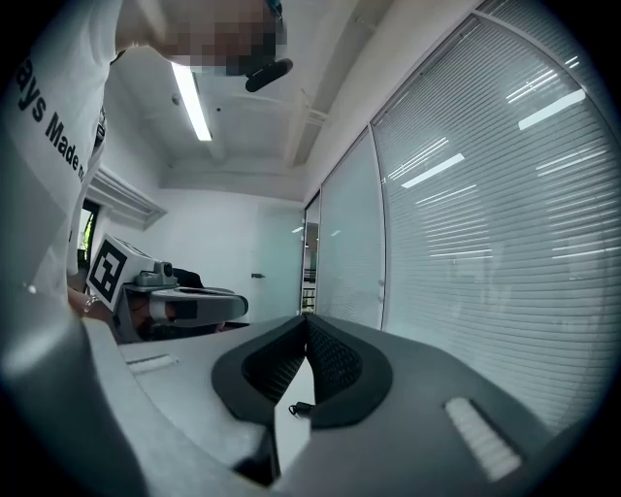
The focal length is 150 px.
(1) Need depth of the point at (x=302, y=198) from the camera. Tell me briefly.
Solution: 9.9 feet or so.
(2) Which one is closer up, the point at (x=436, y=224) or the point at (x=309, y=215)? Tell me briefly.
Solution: The point at (x=436, y=224) is nearer the lens.
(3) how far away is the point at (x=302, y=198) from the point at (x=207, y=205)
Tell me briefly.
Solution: roughly 6.3 feet
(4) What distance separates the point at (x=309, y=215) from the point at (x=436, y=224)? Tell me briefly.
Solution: Close to 8.2 feet.
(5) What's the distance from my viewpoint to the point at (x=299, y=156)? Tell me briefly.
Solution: The depth is 9.8 feet.
